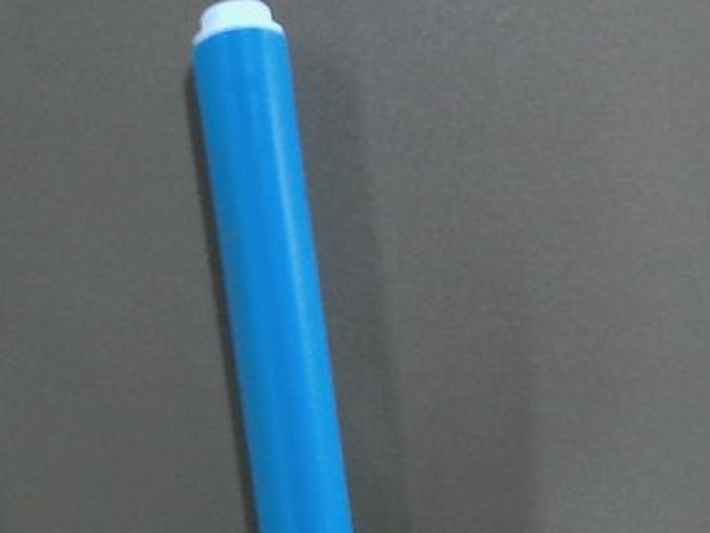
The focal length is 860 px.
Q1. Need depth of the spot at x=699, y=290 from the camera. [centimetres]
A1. 16 cm

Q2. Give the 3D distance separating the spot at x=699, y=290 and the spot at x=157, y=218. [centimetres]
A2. 10 cm

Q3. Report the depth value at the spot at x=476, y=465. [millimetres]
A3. 152 mm

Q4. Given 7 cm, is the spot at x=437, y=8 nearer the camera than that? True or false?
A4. False

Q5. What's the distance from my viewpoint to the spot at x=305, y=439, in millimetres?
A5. 135 mm

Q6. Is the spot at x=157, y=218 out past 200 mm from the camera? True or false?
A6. False

